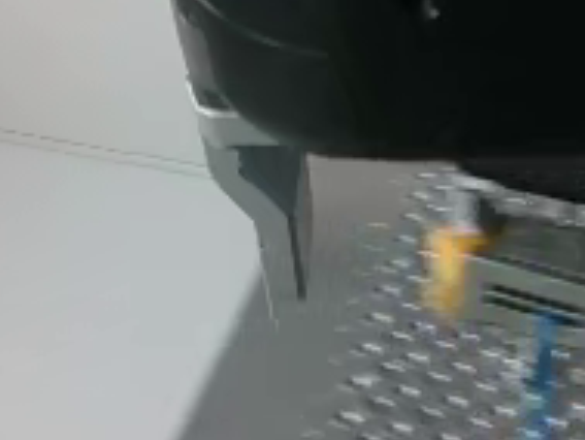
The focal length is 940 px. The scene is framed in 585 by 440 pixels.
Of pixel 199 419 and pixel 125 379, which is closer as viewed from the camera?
pixel 199 419

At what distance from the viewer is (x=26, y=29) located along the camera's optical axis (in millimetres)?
1614

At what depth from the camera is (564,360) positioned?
1.324 ft

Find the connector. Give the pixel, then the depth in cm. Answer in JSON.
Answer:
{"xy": [540, 280], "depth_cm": 27.4}

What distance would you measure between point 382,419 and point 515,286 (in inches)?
4.73

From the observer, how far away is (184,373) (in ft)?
4.45

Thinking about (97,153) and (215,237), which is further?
(97,153)

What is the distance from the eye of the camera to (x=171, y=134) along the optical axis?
1.67 metres

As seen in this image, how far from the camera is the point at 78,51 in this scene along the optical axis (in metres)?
1.61

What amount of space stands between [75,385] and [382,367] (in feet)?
3.30

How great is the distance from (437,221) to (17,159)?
137.7 centimetres

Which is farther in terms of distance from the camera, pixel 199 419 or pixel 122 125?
pixel 122 125

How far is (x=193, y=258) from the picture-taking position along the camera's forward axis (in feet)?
5.06

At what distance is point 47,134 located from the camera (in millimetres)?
1742

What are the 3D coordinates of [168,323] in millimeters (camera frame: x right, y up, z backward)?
(-183, -155, -1431)

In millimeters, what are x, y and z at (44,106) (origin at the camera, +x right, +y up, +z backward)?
(-427, 197, -1703)

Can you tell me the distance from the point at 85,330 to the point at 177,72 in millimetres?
450

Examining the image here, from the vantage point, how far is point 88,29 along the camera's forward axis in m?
1.58
